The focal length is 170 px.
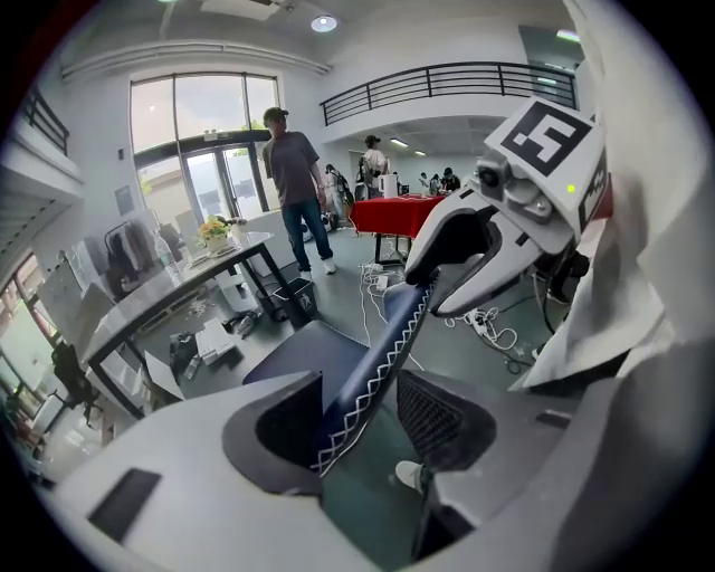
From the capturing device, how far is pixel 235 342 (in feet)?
3.884

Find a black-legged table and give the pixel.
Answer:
(169, 285)

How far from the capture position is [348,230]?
3621 mm

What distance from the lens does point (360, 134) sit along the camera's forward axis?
12.917 ft

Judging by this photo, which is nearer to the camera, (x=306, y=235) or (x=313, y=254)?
(x=313, y=254)

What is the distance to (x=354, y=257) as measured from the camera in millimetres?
2324

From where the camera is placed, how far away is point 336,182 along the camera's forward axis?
377.8 centimetres

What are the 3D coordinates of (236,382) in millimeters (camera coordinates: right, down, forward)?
(-822, 642, 884)

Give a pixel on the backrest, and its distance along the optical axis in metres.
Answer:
[363,381], 0.094 metres

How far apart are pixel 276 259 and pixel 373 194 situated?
5.566 feet

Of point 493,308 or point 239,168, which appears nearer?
point 493,308

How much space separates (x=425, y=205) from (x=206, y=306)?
8.745ft

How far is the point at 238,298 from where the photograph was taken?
61.92 inches

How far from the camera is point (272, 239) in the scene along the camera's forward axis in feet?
6.788

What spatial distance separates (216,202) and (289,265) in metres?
2.625

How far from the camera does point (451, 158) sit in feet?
17.927

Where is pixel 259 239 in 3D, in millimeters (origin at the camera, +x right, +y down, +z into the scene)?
(-527, -249, 796)

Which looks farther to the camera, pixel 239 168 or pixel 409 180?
pixel 409 180

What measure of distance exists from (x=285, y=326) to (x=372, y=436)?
1027mm
